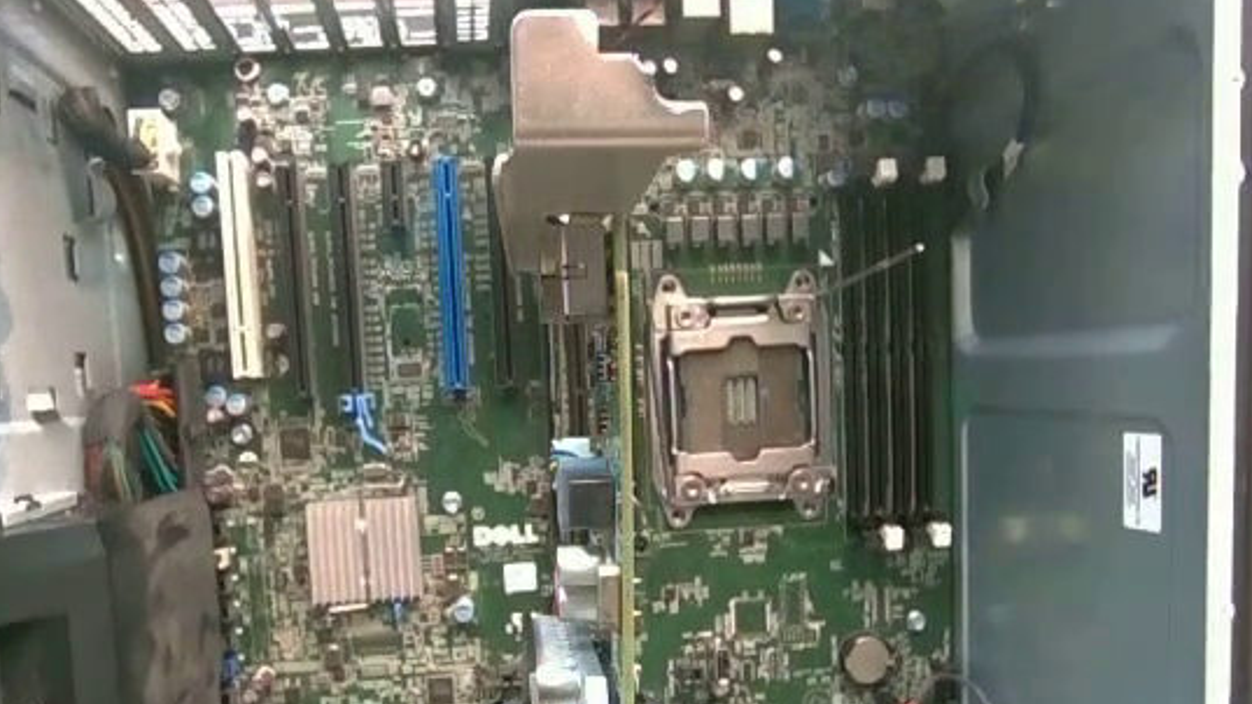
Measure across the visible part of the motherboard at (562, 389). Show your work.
Actual size ≈ 30.4 cm
Edge pixels: (208, 428), (945, 347)
Apparent size = √((945 - 208)² + (428 - 347)²) = 741 px
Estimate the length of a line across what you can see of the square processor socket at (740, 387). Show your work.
Actual size ≈ 8.4 cm
Edge pixels: (738, 297), (744, 502)
Apparent size = √((744 - 738)² + (502 - 297)²) = 205 px
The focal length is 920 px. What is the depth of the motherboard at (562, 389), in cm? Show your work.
Depth = focal length × actual size / apparent size = 920 × 30.4 / 741 = 37.7 cm
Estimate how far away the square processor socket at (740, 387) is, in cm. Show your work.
Depth = focal length × actual size / apparent size = 920 × 8.4 / 205 = 37.7 cm
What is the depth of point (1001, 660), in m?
0.363
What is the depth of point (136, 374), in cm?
34.7
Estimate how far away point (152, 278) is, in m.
0.356
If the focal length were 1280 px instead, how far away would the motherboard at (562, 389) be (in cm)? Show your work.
Depth = focal length × actual size / apparent size = 1280 × 30.4 / 741 = 52.5 cm
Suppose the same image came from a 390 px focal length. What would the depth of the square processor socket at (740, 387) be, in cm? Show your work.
Depth = focal length × actual size / apparent size = 390 × 8.4 / 205 = 16.0 cm
